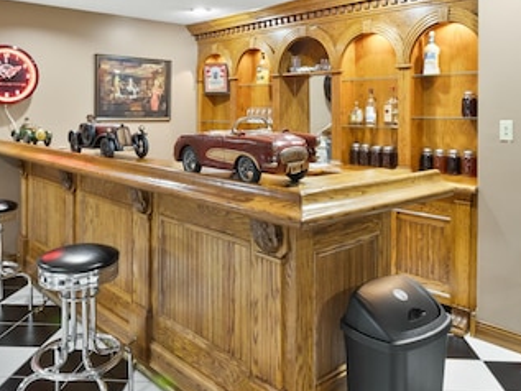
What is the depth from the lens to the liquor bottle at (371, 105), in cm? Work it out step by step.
Edge pixels: (371, 89), (371, 125)
Real size across the line of sight: about 31.2 cm
Size in the image = 125 - 89 = 36 px
Focal length: about 490 px
Depth = focal length * real size / size in the image = 490 * 31.2 / 36 = 424.7 cm
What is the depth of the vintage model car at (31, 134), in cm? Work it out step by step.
Edge pixels: (11, 129), (52, 138)
Real size across the line of sight: about 35.9 cm
Size in the image = sqrt((52 - 11)^2 + (138 - 129)^2) = 42 px
Depth = focal length * real size / size in the image = 490 * 35.9 / 42 = 418.8 cm
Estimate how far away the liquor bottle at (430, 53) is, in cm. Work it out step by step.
Edge pixels: (431, 30), (430, 75)
Real size across the line of sight: about 34.4 cm
Size in the image = sqrt((431 - 430)^2 + (75 - 30)^2) = 45 px
Depth = focal length * real size / size in the image = 490 * 34.4 / 45 = 374.6 cm
